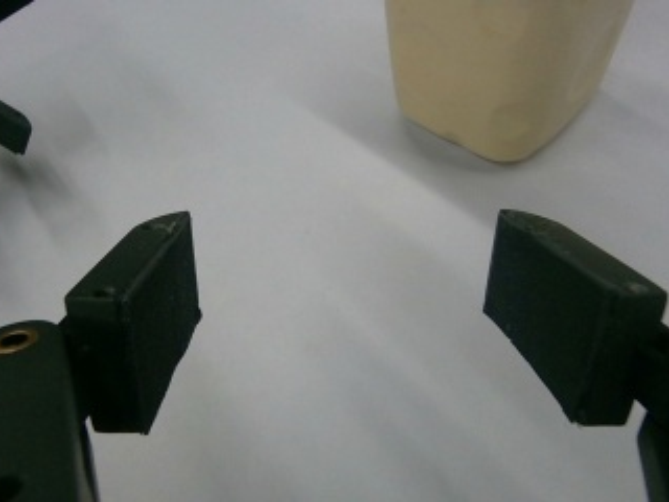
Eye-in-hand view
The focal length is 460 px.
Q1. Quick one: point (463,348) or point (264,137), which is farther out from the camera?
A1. point (264,137)

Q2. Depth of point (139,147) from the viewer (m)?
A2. 0.282 m

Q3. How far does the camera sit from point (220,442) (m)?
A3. 0.181 m

